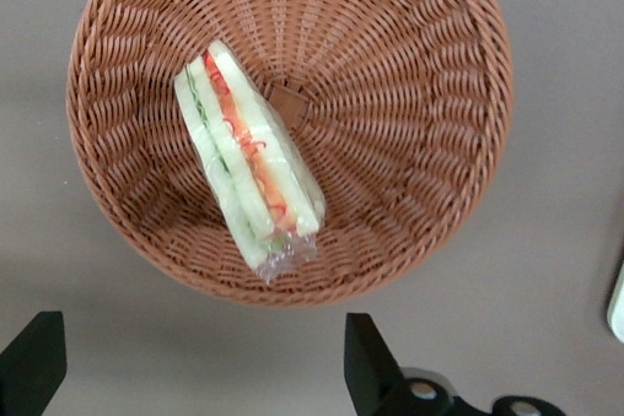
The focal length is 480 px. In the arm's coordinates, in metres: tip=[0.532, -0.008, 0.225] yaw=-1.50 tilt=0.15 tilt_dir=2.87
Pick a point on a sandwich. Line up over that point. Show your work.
Sandwich: pixel (247, 155)
Going straight down, the gripper lands at: (232, 193)
Error right in the image ~ 0.008 m
Error up in the image ~ 0.020 m
Image right, in the arm's axes = (cos(yaw), sin(yaw)) = (cos(-1.50), sin(-1.50)) = (0.071, -0.997)
Image up, in the arm's axes = (-sin(yaw), cos(yaw)) = (0.997, 0.071)
Move = error right * image right + error up * image up = 0.008 * (0.071, -0.997) + 0.020 * (0.997, 0.071) = (0.021, -0.007) m
Target = tip + move = (0.532, -0.008) + (0.021, -0.007) = (0.553, -0.015) m
Distance to move = sqrt(0.021**2 + (-0.007)**2) = 0.022 m
Lined up before the move (within 0.02 m)? 0.022 >= 0.02, so no
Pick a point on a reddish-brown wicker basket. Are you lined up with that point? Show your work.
Reddish-brown wicker basket: pixel (401, 50)
Going straight down, the gripper lands at: (232, 193)
Error right in the image ~ 0.115 m
Error up in the image ~ 0.075 m
Image right, in the arm's axes = (cos(yaw), sin(yaw)) = (cos(-1.50), sin(-1.50)) = (0.071, -0.997)
Image up, in the arm's axes = (-sin(yaw), cos(yaw)) = (0.997, 0.071)
Move = error right * image right + error up * image up = 0.115 * (0.071, -0.997) + 0.075 * (0.997, 0.071) = (0.083, -0.109) m
Target = tip + move = (0.532, -0.008) + (0.083, -0.109) = (0.615, -0.117) m
Distance to move = sqrt(0.083**2 + (-0.109)**2) = 0.137 m
Lined up (within 0.02 m)? 0.137 >= 0.02, so no
